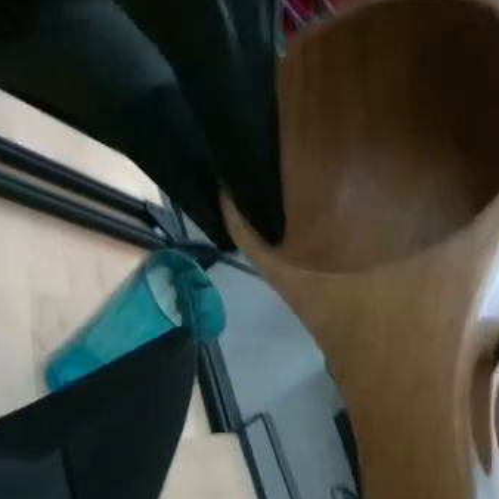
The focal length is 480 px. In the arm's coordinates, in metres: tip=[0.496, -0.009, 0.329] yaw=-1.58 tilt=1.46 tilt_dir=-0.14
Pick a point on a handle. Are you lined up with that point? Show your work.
Handle: pixel (448, 409)
Where the gripper would land if it went straight down: (347, 345)
Gap right in the image ≈ 0.011 m
Gap up in the image ≈ -0.020 m
Image right, in the arm's axes = (cos(yaw), sin(yaw)) = (cos(-1.58), sin(-1.58)) = (-0.009, -1.000)
Image up, in the arm's axes = (-sin(yaw), cos(yaw)) = (1.000, -0.009)
Move = gap right · image right + gap up · image up = 0.011 · (-0.009, -1.000) + (-0.020) · (1.000, -0.009) = (-0.020, -0.011) m
Goal = tip + move = (0.496, -0.009) + (-0.020, -0.011) = (0.476, -0.020) m
Distance to move = √((-0.020)² + (-0.011)²) = 0.023 m
Lined up (within 0.02 m)? 0.023 ≥ 0.02, so no
